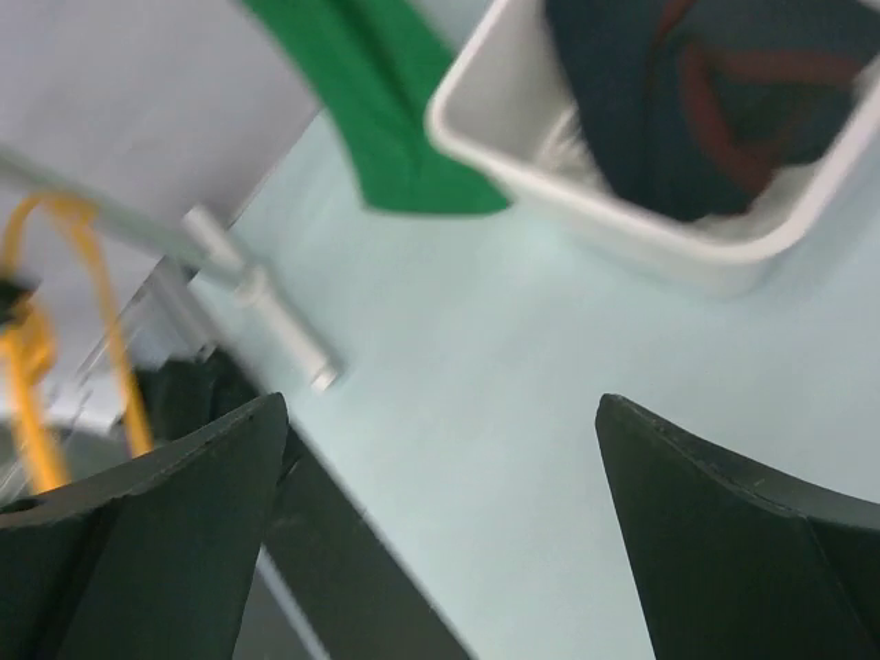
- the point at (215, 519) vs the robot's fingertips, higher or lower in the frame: lower
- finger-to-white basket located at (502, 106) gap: 389 mm
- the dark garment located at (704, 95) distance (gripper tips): 360 mm
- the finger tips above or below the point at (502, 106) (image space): below
